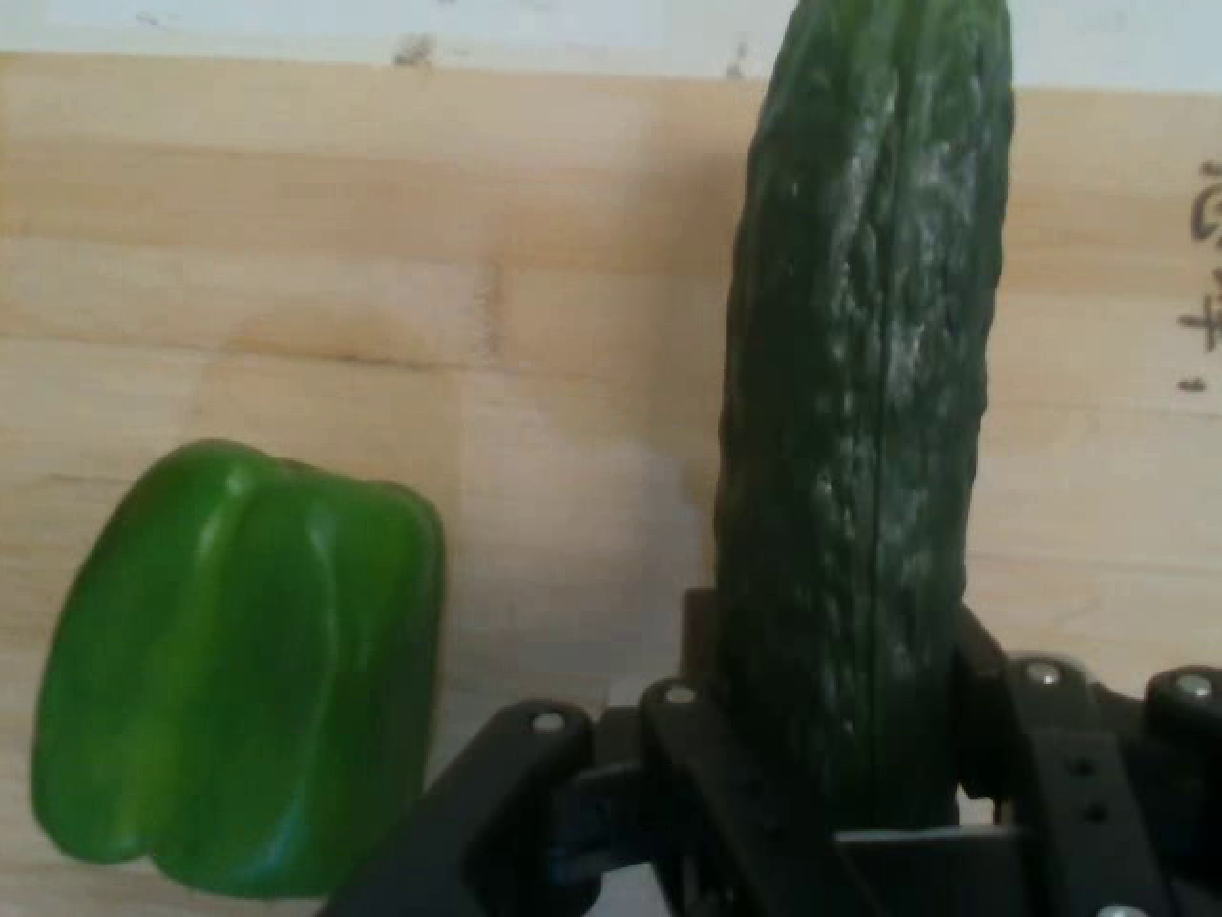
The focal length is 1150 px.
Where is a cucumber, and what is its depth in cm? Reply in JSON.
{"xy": [867, 421], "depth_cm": 14.5}
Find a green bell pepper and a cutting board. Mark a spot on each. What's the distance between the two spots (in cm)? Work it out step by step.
Green bell pepper: at (237, 667), depth ≈ 20.0 cm
Cutting board: at (380, 289), depth ≈ 26.6 cm
Difference in the image plane ≈ 7.6 cm
Depth difference = 26.6 − 20.0 = 6.6 cm
Total distance = √(difference in the image plane² + depth difference²) = √(7.6² + 6.6²) = 10.1 cm
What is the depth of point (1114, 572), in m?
0.245
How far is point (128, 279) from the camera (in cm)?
27.2
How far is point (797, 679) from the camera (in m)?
0.149
